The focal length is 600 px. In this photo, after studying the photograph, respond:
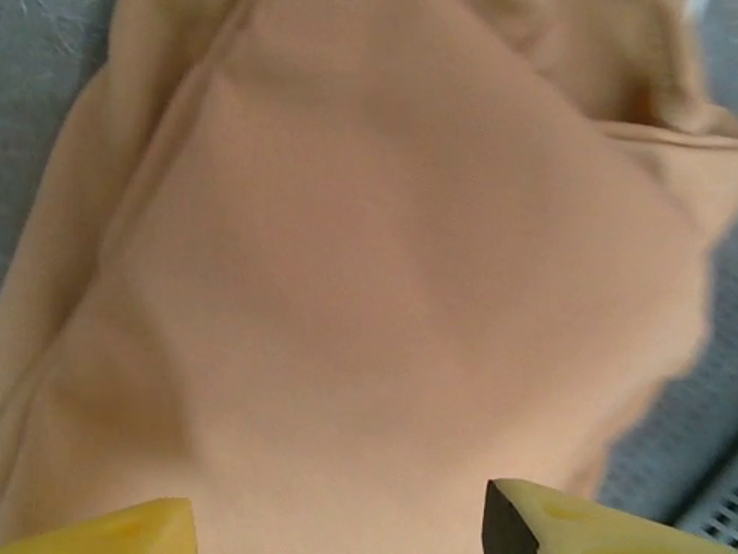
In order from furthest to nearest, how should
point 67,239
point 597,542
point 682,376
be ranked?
point 682,376 → point 67,239 → point 597,542

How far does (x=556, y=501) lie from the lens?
8.1 cm

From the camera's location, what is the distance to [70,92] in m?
0.090

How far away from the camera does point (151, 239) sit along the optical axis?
0.350 feet

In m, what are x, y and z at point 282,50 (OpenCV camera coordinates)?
(-0.016, -0.041, 0.109)

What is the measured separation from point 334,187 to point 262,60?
0.028m

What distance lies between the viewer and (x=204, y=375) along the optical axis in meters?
0.114

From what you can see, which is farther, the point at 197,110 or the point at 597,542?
the point at 197,110

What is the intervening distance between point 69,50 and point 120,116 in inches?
0.48

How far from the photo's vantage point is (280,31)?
10.7cm

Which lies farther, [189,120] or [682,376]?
[682,376]

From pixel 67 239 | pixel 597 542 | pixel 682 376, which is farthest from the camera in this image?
pixel 682 376

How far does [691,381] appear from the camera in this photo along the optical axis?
0.313m

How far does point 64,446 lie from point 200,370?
0.029 m

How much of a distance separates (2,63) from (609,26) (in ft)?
0.475

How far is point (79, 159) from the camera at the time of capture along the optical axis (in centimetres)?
9.4

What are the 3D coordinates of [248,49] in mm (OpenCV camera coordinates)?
(-21, -40, 105)

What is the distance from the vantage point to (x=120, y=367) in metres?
0.110

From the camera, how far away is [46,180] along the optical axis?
0.092m

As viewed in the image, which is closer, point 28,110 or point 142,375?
point 28,110

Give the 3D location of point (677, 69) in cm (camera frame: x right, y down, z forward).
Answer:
(8.8, -5.9, 17.7)
